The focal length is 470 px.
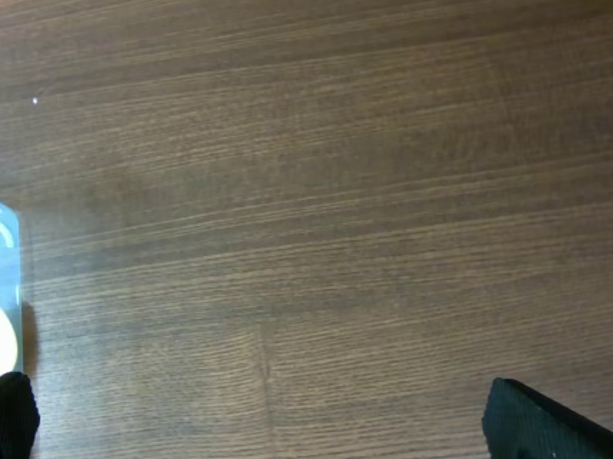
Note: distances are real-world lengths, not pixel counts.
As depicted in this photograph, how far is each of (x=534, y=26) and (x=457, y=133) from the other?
8.9 centimetres

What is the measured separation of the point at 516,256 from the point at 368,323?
0.09 metres

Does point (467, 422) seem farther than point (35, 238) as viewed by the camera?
No

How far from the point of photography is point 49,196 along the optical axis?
28.2 cm

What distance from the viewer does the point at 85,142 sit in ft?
0.95

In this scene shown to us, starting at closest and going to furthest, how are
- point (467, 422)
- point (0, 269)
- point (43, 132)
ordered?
point (467, 422) → point (0, 269) → point (43, 132)

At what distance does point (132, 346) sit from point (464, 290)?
0.621 ft

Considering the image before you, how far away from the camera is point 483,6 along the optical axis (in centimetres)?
30.8

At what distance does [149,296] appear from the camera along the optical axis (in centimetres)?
26.6

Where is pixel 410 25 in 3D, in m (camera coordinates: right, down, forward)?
(0.066, -0.132, 0.306)

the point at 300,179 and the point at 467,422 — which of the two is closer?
the point at 467,422

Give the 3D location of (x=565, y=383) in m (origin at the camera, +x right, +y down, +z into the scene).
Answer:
(0.132, 0.080, 0.252)

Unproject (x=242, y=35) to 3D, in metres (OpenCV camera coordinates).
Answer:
(-0.043, -0.130, 0.307)

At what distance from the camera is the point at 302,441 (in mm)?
246

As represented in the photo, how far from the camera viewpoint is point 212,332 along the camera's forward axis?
0.855 ft

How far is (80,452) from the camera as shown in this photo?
24.5 centimetres

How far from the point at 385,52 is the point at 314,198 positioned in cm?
10.7

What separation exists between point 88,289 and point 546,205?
27.0 cm

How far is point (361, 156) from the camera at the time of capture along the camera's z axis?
0.28 meters

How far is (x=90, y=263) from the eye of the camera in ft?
0.89

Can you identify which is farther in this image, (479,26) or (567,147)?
(479,26)

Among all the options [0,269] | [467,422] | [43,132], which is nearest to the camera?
[467,422]

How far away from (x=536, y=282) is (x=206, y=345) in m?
0.18
